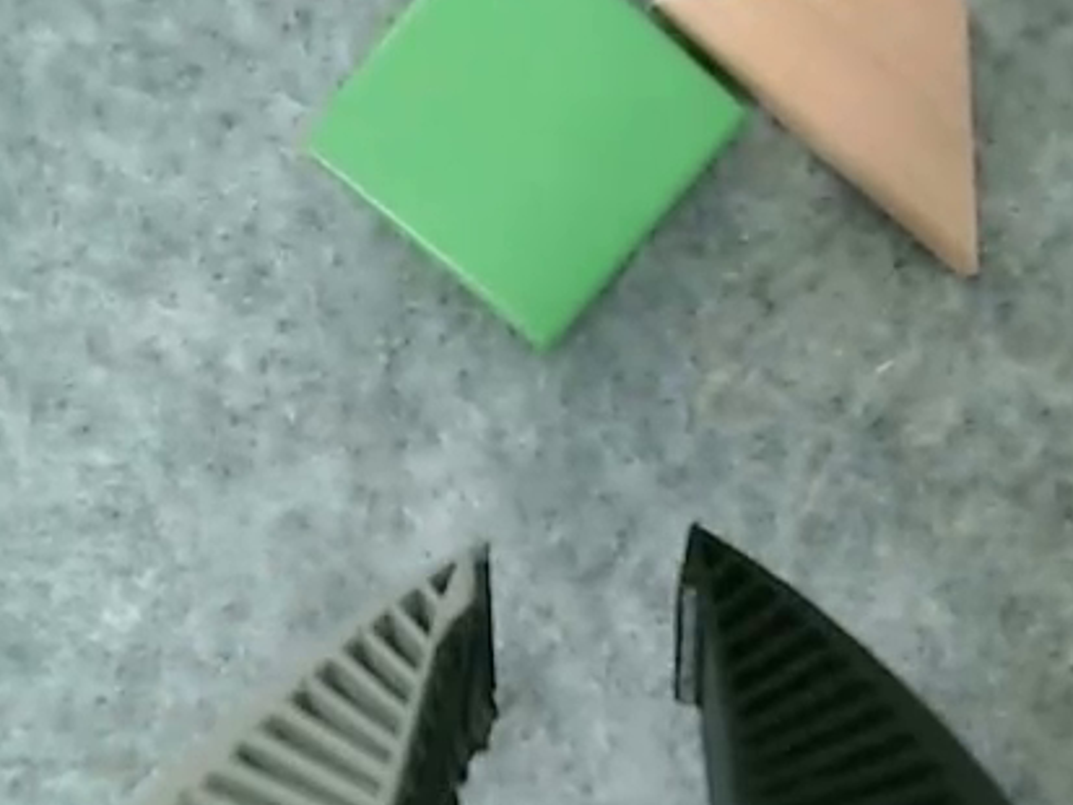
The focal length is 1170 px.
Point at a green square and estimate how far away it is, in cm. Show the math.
Pixel: (523, 123)
Edge pixels: (404, 17), (650, 229)
Apparent size = √((650 − 404)² + (229 − 17)²) = 325 px
Physical size ≈ 3.4 cm
Depth = focal length × physical size / apparent size = 1170 × 3.4 / 325 = 12.2 cm
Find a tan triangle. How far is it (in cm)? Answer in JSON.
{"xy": [858, 58], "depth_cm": 13.0}
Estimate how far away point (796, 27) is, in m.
0.129
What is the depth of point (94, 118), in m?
0.133
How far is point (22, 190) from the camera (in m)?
0.134
